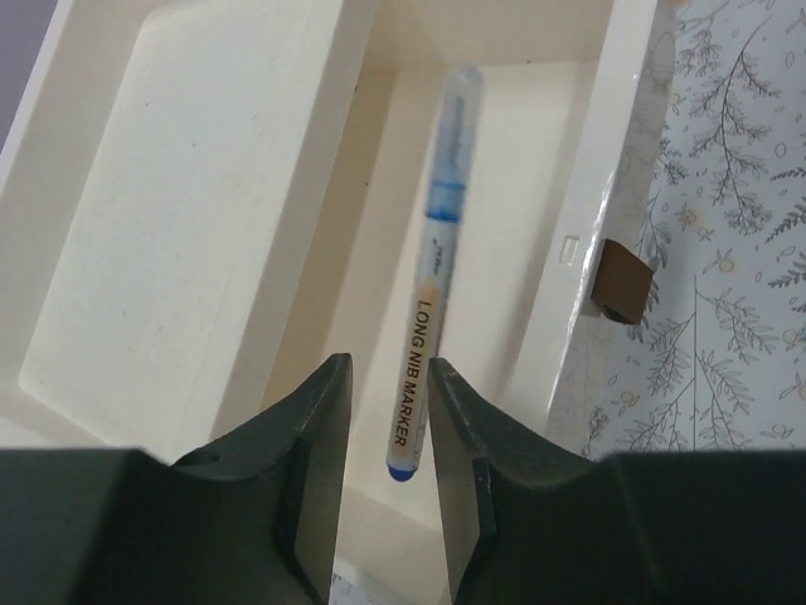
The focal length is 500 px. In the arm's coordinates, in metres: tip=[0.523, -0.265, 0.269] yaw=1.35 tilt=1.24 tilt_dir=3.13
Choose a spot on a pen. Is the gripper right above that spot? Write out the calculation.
Pen: at (446, 198)
Spot straight below the gripper: (398, 369)
Error right in the picture ≈ 0.031 m
Error up in the picture ≈ 0.037 m
Picture right, in the arm's axes = (cos(yaw), sin(yaw)) = (cos(1.35), sin(1.35)) = (0.219, 0.976)
Picture up, in the arm's axes = (-sin(yaw), cos(yaw)) = (-0.976, 0.219)
Move = error right * picture right + error up * picture up = 0.031 * (0.219, 0.976) + 0.037 * (-0.976, 0.219) = (-0.029, 0.038) m
Goal = tip + move = (0.523, -0.265) + (-0.029, 0.038) = (0.494, -0.227) m
Distance to move = sqrt((-0.029)^2 + 0.038^2) = 0.048 m
Lined up (within 0.02 m)? 0.048 >= 0.02, so no
